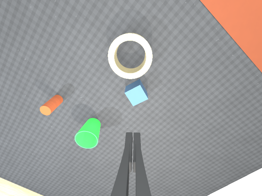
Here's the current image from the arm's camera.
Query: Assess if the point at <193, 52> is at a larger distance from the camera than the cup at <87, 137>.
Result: no
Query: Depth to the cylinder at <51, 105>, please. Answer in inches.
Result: Around 15.2 in.
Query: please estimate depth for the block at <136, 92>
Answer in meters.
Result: Roughly 0.371 m from the viewpoint.
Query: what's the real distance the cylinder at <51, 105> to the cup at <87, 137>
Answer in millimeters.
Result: Looks like 152 mm.
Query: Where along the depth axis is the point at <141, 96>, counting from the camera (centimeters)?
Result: Depth: 37.6 cm.
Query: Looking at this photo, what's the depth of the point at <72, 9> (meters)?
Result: Maybe 0.332 m.
